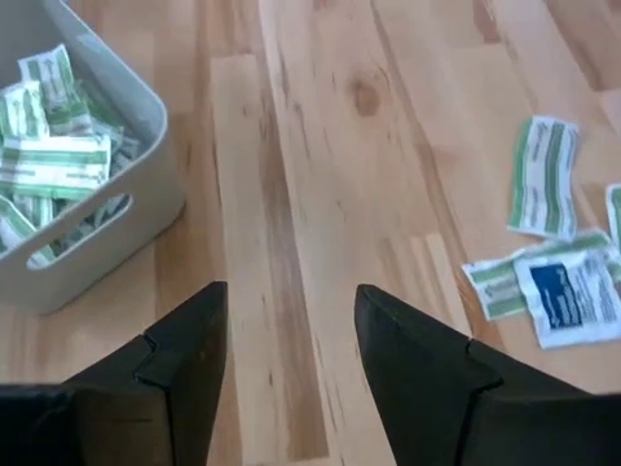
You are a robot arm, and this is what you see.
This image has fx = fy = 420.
[request] If the grey bin near (25, 26) were picked up and set down at the green-and-white strip packet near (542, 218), which way would it have moved across the image: left or right?
[reply] right
[request] is the green-and-white strip packet down or up from the grey bin near (25, 26) in the frame
[reply] down
